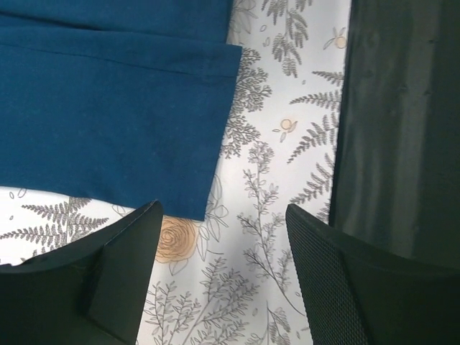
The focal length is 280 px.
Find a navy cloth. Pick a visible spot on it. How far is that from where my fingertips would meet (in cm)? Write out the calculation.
Where the fingertips would meet: pixel (221, 209), depth: about 14.9 cm
Navy cloth: pixel (113, 115), depth: about 19.7 cm
Forward = object depth - fingertip depth = 19.7 - 14.9 = 4.8 cm
Right of the fingertips: about -7.6 cm
Down from the fingertips: about -6.0 cm
Straight-line distance = sqrt(forward^2 + right^2 + down^2) = sqrt(4.8^2 + (-7.6)^2 + (-6.0)^2) = 10.8 cm
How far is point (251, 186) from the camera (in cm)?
20.3
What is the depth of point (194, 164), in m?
0.200
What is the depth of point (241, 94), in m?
0.204
